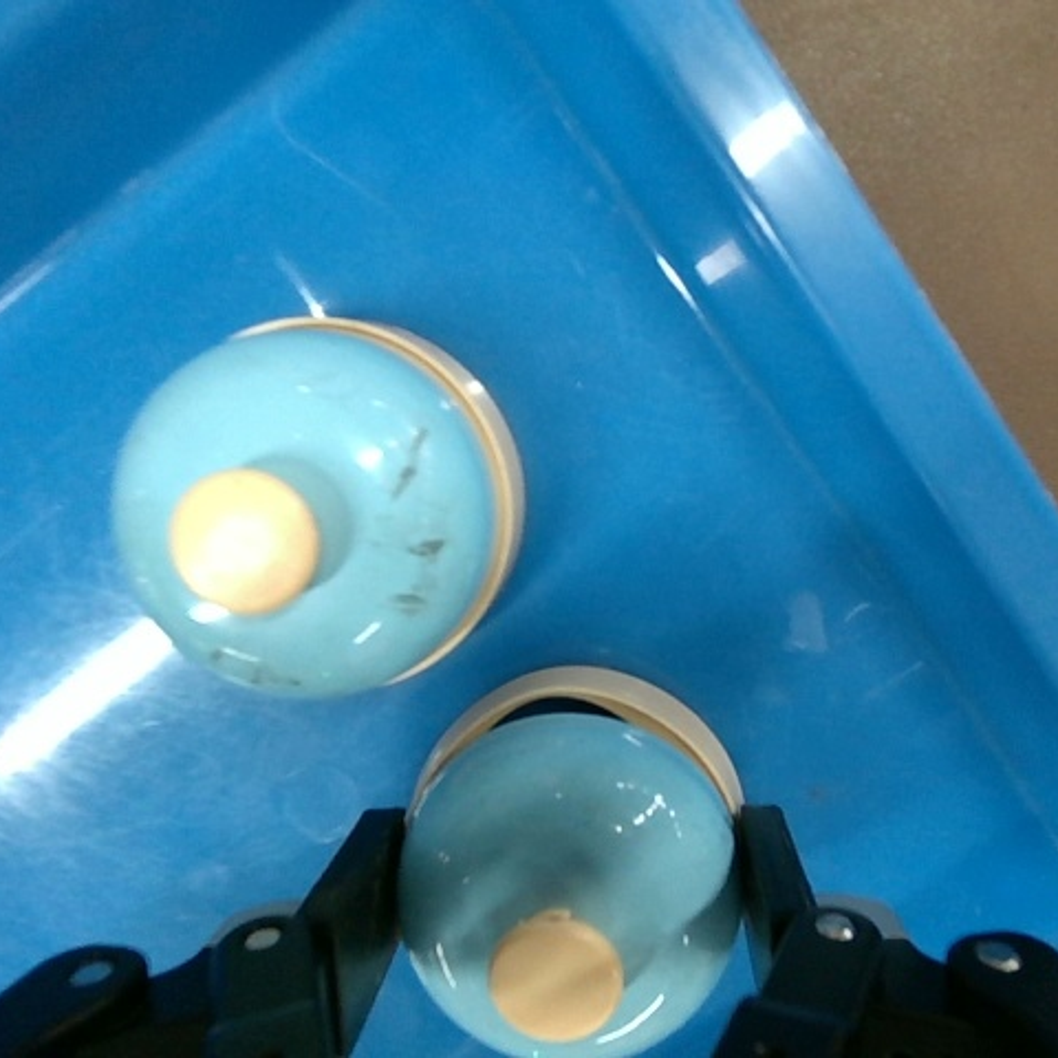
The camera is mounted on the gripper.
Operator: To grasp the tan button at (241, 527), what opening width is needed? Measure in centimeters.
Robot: About 2 cm.
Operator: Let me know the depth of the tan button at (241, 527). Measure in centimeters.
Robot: About 11 cm.
